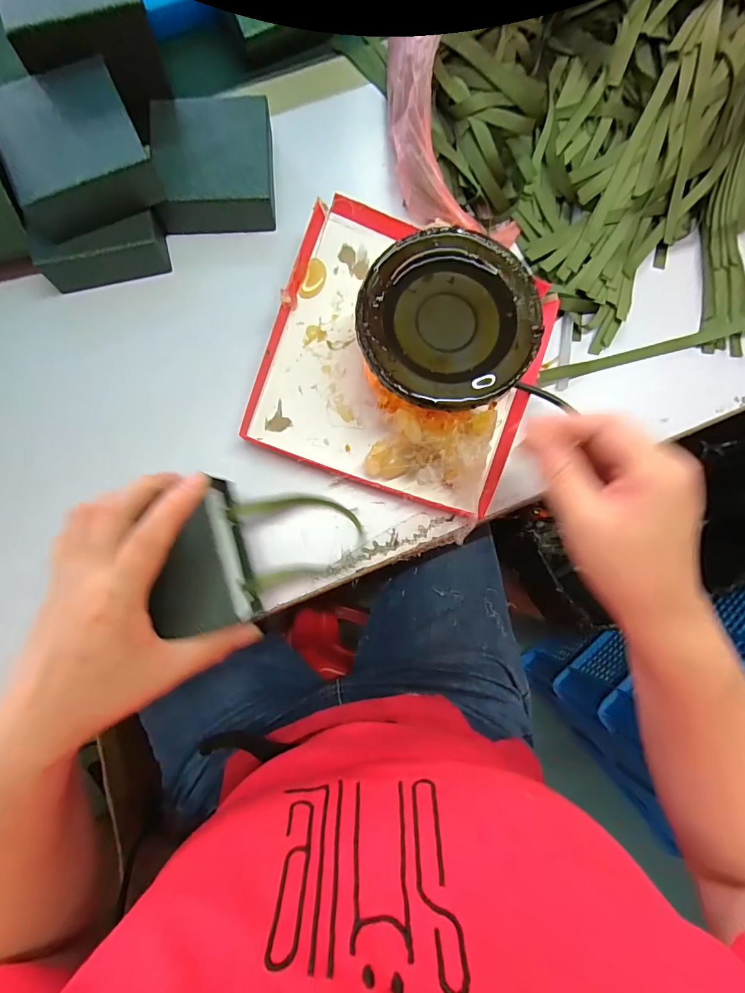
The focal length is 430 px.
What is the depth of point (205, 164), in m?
0.334
